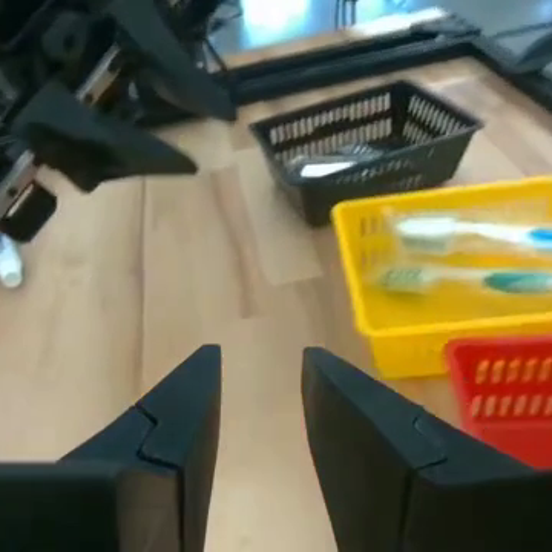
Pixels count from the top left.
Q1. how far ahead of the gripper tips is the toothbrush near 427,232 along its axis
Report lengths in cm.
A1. 19.5 centimeters

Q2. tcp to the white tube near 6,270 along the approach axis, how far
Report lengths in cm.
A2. 28.5 centimeters

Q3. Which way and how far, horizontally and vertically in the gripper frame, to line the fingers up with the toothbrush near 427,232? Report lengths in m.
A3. Right: 0.112 meters, then down: 0.023 meters

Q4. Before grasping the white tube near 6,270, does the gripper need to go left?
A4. Yes

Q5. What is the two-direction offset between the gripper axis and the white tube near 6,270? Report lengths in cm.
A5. Left: 18.7 centimeters, then down: 7.9 centimeters

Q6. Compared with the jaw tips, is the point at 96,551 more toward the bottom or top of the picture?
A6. Bottom

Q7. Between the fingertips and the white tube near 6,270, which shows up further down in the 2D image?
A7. The fingertips

